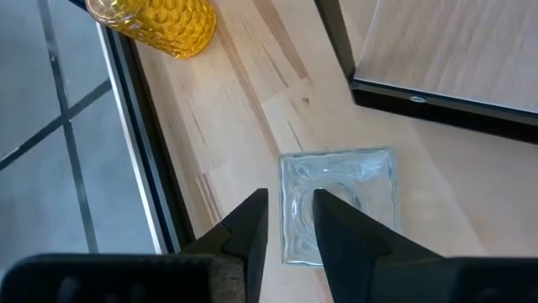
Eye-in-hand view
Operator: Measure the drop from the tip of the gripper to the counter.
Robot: 6.5 cm
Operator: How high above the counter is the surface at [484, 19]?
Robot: 4.5 cm
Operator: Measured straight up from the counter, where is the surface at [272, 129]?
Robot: 0.0 cm
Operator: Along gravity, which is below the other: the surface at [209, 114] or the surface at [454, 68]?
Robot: the surface at [209, 114]
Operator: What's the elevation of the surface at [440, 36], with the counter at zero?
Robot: 4.5 cm
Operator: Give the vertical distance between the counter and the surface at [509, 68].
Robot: 4.4 cm
